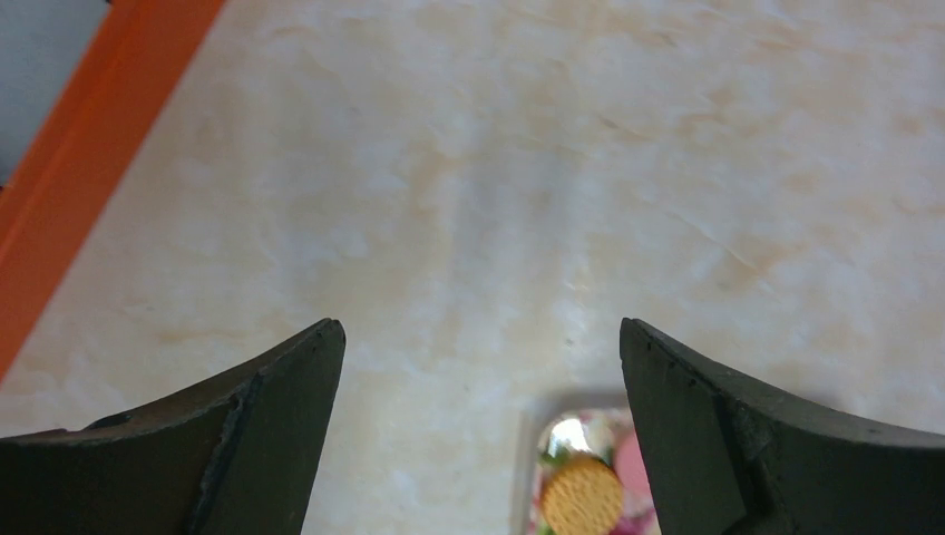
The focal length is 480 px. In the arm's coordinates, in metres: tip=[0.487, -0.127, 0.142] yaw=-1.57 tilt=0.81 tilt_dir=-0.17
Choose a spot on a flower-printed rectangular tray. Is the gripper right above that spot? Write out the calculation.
Flower-printed rectangular tray: pixel (585, 431)
Where the gripper would land: (444, 287)
Offset right in the image ≈ 0.083 m
Offset up in the image ≈ -0.087 m
Image right, in the arm's axes = (cos(yaw), sin(yaw)) = (cos(-1.57), sin(-1.57)) = (0.001, -1.000)
Image up, in the arm's axes = (-sin(yaw), cos(yaw)) = (1.000, 0.001)
Move = offset right * image right + offset up * image up = 0.083 * (0.001, -1.000) + (-0.087) * (1.000, 0.001) = (-0.087, -0.083) m
Target = tip + move = (0.487, -0.127) + (-0.087, -0.083) = (0.400, -0.210) m
Distance to move = sqrt((-0.087)^2 + (-0.083)^2) = 0.120 m
Lined up (within 0.02 m)? 0.120 >= 0.02, so no
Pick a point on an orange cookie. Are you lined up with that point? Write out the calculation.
Orange cookie: pixel (582, 496)
Where the gripper would land: (444, 287)
Offset right in the image ≈ 0.079 m
Offset up in the image ≈ -0.123 m
Image right, in the arm's axes = (cos(yaw), sin(yaw)) = (cos(-1.57), sin(-1.57)) = (0.001, -1.000)
Image up, in the arm's axes = (-sin(yaw), cos(yaw)) = (1.000, 0.001)
Move = offset right * image right + offset up * image up = 0.079 * (0.001, -1.000) + (-0.123) * (1.000, 0.001) = (-0.123, -0.079) m
Target = tip + move = (0.487, -0.127) + (-0.123, -0.079) = (0.364, -0.206) m
Distance to move = sqrt((-0.123)^2 + (-0.079)^2) = 0.146 m
Lined up (within 0.02 m)? 0.146 >= 0.02, so no
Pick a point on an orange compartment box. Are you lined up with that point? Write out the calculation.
Orange compartment box: pixel (152, 30)
Where the gripper would land: (444, 287)
Offset right in the image ≈ -0.121 m
Offset up in the image ≈ 0.110 m
Image right, in the arm's axes = (cos(yaw), sin(yaw)) = (cos(-1.57), sin(-1.57)) = (0.001, -1.000)
Image up, in the arm's axes = (-sin(yaw), cos(yaw)) = (1.000, 0.001)
Move = offset right * image right + offset up * image up = -0.121 * (0.001, -1.000) + 0.110 * (1.000, 0.001) = (0.110, 0.121) m
Target = tip + move = (0.487, -0.127) + (0.110, 0.121) = (0.597, -0.006) m
Distance to move = sqrt(0.110^2 + 0.121^2) = 0.164 m
Lined up (within 0.02 m)? 0.164 >= 0.02, so no
